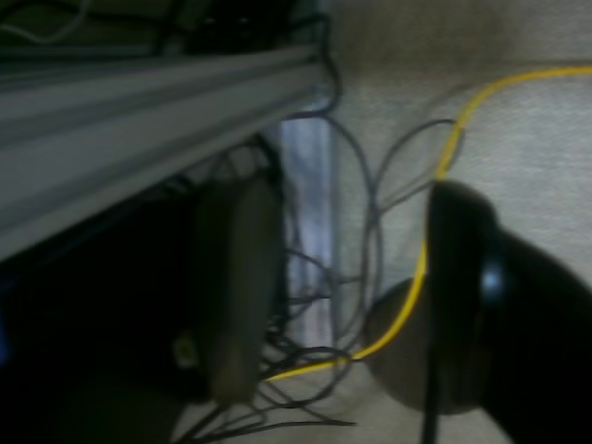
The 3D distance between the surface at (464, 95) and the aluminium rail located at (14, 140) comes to 51 centimeters.
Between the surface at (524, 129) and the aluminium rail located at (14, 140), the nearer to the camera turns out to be the aluminium rail located at (14, 140).
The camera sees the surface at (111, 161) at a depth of 27 centimeters.
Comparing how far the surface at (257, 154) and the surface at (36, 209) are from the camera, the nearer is the surface at (36, 209).
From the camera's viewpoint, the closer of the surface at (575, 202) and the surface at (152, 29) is the surface at (575, 202).
